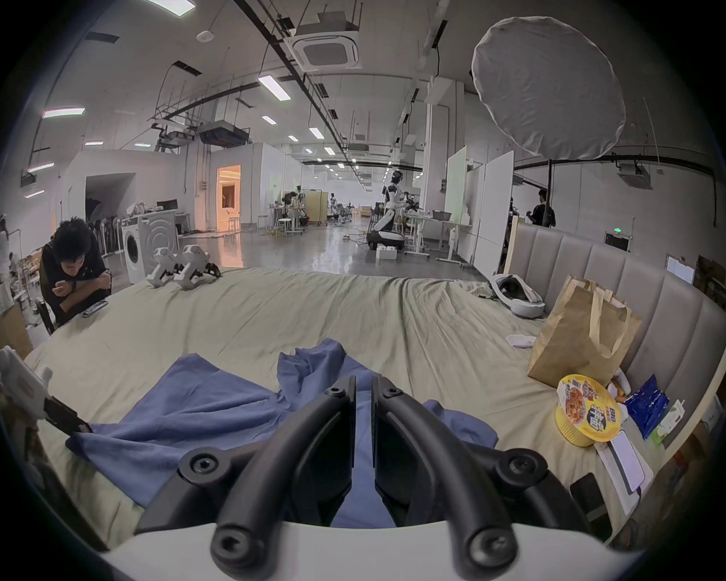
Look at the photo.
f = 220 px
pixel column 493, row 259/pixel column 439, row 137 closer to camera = pixel column 493, row 259
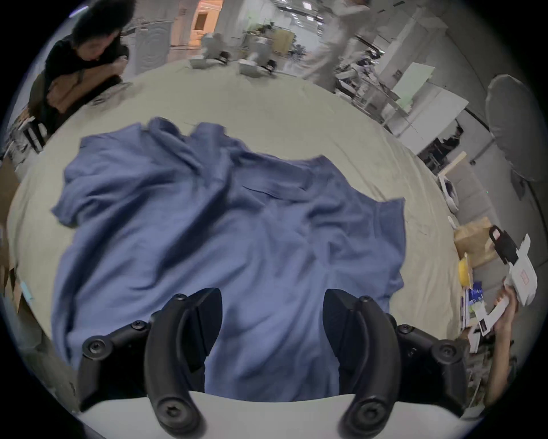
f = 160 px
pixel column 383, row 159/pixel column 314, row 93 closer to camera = pixel column 383, row 159
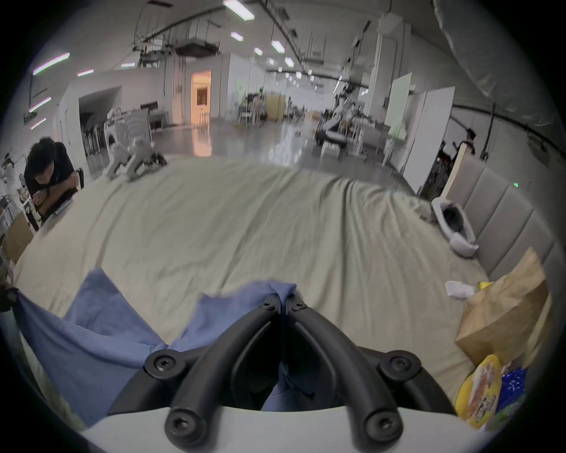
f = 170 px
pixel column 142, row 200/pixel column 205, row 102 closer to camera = pixel column 142, row 200
